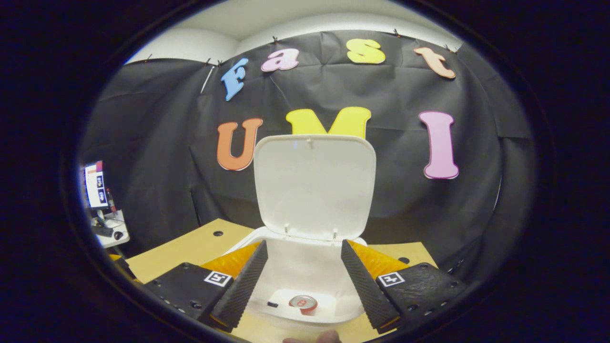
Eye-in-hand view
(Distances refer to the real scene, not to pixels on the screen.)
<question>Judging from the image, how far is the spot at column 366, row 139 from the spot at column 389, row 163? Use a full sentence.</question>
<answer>The direct distance between the spot at column 366, row 139 and the spot at column 389, row 163 works out to 138 millimeters.</answer>
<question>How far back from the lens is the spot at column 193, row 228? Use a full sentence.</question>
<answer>From the viewpoint of this photo, the spot at column 193, row 228 is 881 millimeters away.</answer>
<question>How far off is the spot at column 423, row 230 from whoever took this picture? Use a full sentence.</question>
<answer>The z-distance from the camera to the spot at column 423, row 230 is 490 millimeters.</answer>
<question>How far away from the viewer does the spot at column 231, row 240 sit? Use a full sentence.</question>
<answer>The distance from the camera to the spot at column 231, row 240 is 610 millimeters.</answer>
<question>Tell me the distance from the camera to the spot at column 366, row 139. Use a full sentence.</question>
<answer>The depth at the spot at column 366, row 139 is 540 millimeters.</answer>
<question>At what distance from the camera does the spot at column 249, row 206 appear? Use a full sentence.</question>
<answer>The distance from the camera to the spot at column 249, row 206 is 757 millimeters.</answer>
